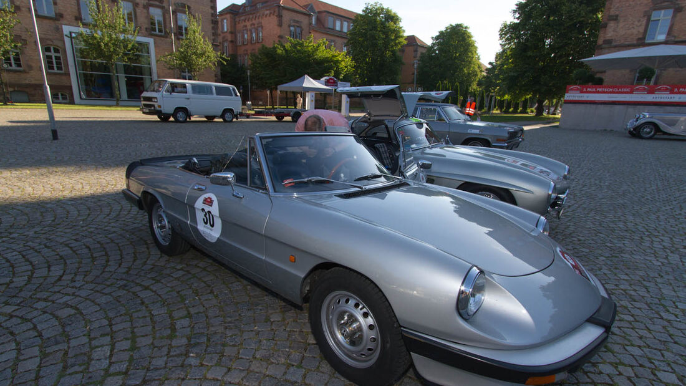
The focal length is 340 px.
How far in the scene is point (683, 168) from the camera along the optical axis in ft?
30.9

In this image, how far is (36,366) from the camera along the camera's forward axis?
209 cm

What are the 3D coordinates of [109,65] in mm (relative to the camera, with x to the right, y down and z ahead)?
(-19256, -10540, 28078)

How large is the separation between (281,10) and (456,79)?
29.9m

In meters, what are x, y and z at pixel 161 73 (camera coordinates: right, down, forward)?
(-18.08, -11.91, 33.88)

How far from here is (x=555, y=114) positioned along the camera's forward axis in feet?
143

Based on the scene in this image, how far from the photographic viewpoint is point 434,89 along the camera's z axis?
5931cm

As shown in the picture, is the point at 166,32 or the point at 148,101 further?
the point at 166,32

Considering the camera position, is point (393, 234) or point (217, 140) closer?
point (393, 234)

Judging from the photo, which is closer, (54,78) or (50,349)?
(50,349)

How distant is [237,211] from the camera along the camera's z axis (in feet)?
8.70

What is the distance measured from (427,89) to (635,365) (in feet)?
208

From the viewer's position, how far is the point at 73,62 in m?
29.4

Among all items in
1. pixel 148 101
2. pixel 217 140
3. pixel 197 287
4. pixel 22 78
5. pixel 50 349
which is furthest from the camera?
pixel 22 78

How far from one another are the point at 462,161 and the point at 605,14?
30.1 metres

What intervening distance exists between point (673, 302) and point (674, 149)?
14073mm

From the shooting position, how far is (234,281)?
10.5 feet

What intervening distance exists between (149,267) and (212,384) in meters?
1.85

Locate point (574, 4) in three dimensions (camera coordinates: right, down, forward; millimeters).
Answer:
(19294, -15779, 28438)

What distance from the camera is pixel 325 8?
59688 millimetres

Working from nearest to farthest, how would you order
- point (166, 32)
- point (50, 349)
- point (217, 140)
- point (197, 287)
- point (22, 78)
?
point (50, 349) < point (197, 287) < point (217, 140) < point (22, 78) < point (166, 32)

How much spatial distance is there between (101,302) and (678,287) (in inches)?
208

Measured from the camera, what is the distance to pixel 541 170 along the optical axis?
5.09 meters
